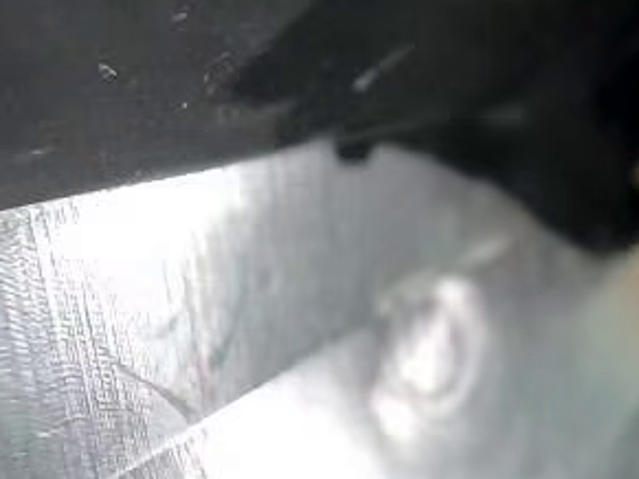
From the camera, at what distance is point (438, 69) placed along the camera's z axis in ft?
0.297

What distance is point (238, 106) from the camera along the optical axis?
79 mm

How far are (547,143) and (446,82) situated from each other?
41 millimetres

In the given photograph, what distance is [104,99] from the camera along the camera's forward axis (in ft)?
0.230

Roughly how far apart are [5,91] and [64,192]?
19mm

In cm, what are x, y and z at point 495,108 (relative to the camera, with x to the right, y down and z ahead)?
(3.1, -2.3, 11.5)

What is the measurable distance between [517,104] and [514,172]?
0.013 meters

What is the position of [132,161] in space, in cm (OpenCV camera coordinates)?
(-2.2, -0.9, 8.2)

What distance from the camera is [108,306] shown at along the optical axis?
0.080 metres

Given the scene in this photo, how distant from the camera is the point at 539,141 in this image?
125 mm

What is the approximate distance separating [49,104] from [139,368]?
0.030 meters

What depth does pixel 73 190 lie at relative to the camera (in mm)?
82

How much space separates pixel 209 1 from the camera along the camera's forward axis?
63 mm

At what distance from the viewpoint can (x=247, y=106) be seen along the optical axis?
0.080 meters

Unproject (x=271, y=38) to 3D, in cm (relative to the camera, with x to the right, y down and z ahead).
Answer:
(-0.5, -2.1, 7.1)

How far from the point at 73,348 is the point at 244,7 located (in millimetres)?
41

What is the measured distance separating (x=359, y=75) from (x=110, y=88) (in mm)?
30

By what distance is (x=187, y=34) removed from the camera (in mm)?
66
